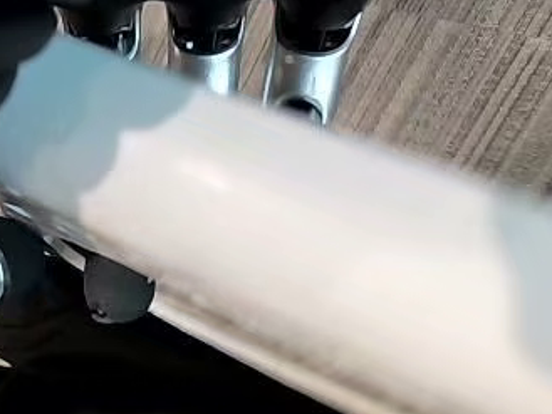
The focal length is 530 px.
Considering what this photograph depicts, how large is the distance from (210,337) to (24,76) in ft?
0.19

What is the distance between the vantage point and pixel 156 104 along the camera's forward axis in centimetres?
8.5

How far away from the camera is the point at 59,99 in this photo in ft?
0.28

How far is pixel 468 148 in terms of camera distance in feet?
2.37

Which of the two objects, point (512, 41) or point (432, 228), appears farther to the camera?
point (512, 41)

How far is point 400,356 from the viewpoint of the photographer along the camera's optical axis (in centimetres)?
8.3

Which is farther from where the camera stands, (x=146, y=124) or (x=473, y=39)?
(x=473, y=39)

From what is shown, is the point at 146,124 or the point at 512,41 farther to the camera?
the point at 512,41

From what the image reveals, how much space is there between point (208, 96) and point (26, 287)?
0.06 meters

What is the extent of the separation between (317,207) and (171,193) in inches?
0.88

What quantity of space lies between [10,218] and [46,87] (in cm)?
2.8

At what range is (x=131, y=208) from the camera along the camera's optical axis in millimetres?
84

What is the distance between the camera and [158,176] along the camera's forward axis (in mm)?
83

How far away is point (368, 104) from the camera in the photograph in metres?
0.79

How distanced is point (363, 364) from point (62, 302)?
0.07 meters

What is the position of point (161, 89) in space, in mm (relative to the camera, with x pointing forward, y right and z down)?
(85, -18, -19)

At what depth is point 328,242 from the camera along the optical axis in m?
0.08

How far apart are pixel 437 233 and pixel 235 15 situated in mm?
49

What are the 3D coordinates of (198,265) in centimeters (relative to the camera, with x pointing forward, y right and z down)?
(8.6, -1.2, 0.9)

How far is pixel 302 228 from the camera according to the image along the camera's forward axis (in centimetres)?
8.4

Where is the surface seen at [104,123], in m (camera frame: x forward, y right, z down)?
(0.084, -0.027, -0.014)
